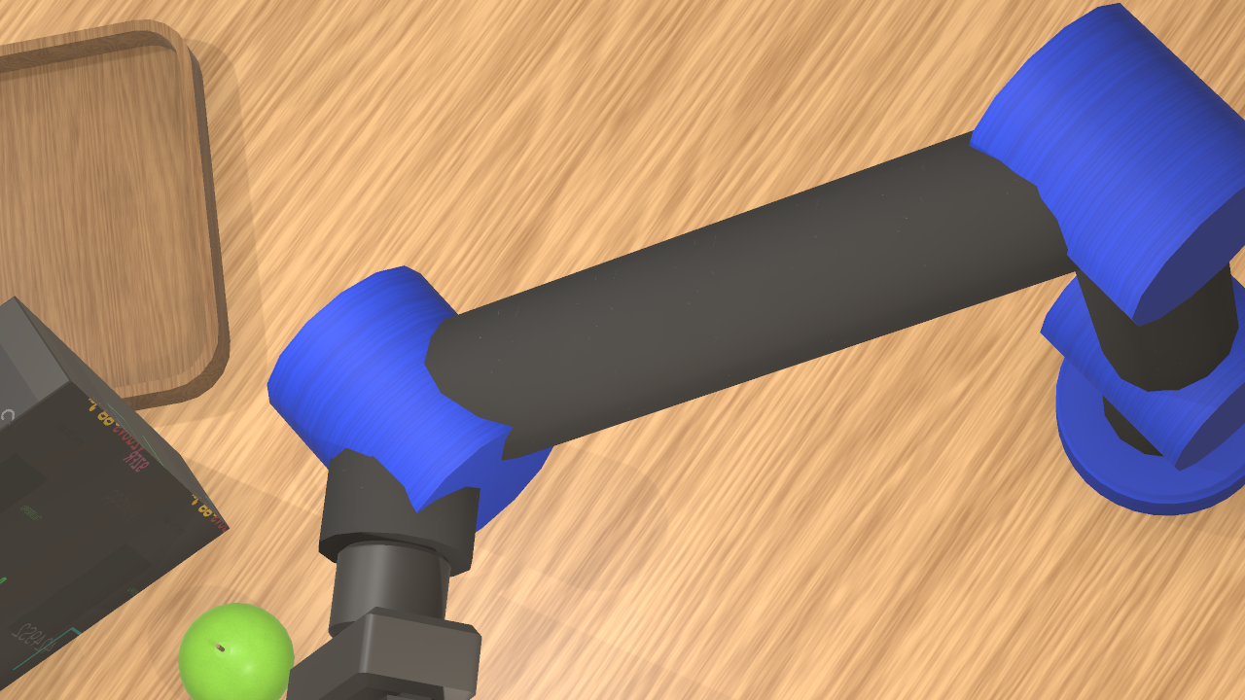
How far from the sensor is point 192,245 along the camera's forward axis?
1876 mm

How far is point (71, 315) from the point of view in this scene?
1874mm

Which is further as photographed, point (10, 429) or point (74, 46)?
point (74, 46)

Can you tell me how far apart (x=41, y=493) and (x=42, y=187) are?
0.333 m

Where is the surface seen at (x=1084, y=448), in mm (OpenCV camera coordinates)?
(257, 55, 1729)

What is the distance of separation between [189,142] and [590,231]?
24.9 cm

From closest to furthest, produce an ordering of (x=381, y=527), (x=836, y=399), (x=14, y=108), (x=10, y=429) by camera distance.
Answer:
1. (x=381, y=527)
2. (x=10, y=429)
3. (x=836, y=399)
4. (x=14, y=108)

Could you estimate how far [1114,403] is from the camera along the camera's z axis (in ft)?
5.333

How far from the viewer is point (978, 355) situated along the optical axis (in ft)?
5.872

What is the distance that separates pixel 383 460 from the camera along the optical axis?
55.26 inches

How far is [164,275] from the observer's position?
1873 mm

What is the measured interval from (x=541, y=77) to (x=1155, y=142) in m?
0.670

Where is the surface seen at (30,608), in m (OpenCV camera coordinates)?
(-0.331, 0.144, 1.738)

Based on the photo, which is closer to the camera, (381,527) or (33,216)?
(381,527)

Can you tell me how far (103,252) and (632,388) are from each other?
23.66 inches

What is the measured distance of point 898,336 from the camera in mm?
1800

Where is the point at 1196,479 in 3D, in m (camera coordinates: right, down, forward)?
(0.317, 0.072, 1.715)

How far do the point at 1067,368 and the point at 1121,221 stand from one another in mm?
479

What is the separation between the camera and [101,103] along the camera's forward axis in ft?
6.275

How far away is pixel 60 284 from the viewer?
1.881m

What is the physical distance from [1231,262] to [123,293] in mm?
657

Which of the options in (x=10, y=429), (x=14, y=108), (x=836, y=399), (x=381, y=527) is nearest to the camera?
(x=381, y=527)
